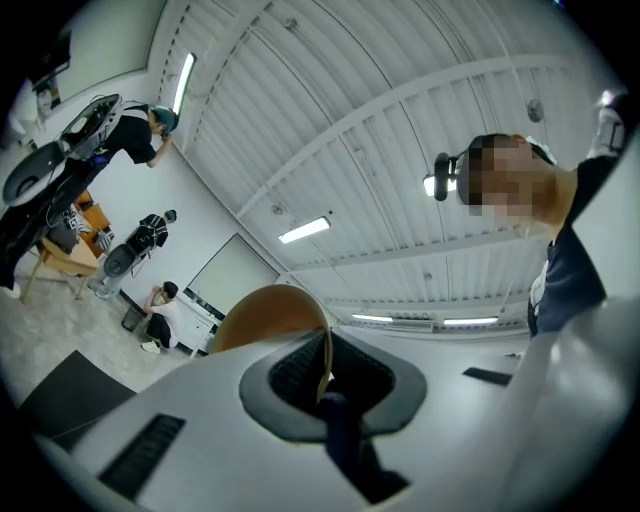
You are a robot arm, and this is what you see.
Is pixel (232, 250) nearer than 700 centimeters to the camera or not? yes
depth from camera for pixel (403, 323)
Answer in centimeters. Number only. 369.9
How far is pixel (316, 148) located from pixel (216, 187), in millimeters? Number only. 2511
